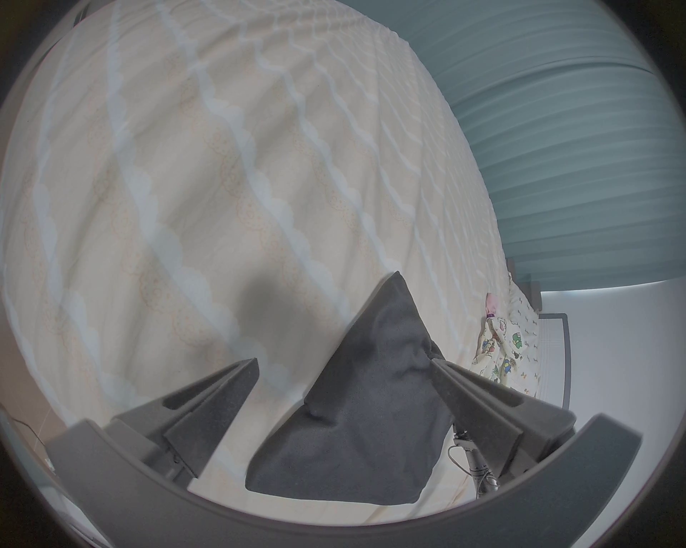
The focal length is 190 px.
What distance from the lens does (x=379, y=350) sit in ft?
0.51

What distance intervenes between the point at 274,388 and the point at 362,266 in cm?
12.4

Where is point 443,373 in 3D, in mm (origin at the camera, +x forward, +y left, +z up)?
(74, -47, -46)

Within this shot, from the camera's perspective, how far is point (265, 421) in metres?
0.10

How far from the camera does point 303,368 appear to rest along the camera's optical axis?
12.8 centimetres

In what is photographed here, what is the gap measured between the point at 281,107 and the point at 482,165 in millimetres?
1490

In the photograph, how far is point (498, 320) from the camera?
0.42m

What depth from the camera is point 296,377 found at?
124mm

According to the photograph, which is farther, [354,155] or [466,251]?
[466,251]

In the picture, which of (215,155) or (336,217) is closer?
(215,155)

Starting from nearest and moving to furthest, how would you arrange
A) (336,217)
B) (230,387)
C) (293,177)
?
(230,387) → (293,177) → (336,217)

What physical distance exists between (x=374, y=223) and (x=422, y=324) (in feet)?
0.39

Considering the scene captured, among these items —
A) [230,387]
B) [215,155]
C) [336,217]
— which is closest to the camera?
[230,387]

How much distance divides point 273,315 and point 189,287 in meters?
0.06

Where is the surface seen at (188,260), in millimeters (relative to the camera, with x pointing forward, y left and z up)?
(87, 88, 8)

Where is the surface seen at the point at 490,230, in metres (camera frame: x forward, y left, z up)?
(0.658, -0.639, 0.191)

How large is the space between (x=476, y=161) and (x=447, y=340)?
1.39 m

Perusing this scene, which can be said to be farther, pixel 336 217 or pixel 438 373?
pixel 336 217

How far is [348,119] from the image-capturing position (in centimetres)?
17.6

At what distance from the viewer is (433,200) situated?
0.28m

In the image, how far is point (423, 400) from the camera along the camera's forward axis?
7.31 inches

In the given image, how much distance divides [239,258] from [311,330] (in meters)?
0.07

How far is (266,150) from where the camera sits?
118 millimetres
